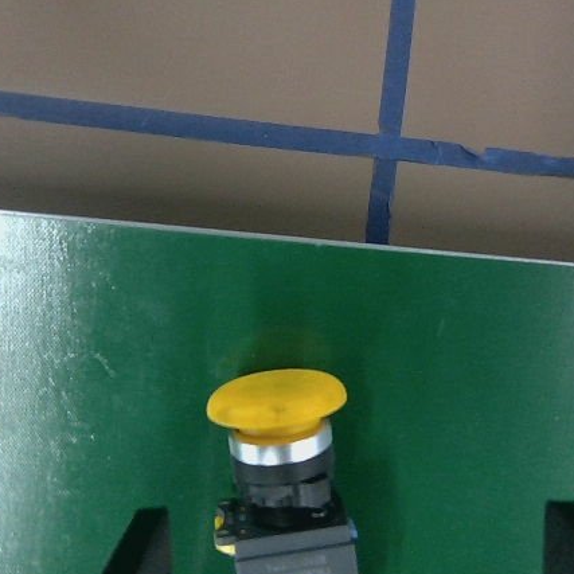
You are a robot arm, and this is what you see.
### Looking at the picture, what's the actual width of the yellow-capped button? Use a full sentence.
The width across the yellow-capped button works out to 2.2 centimeters.

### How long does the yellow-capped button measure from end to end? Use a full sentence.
The physical length of the yellow-capped button comes to roughly 4.0 centimeters.

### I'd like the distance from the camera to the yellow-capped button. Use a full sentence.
From the viewpoint of this photo, the yellow-capped button is 17.3 centimeters away.

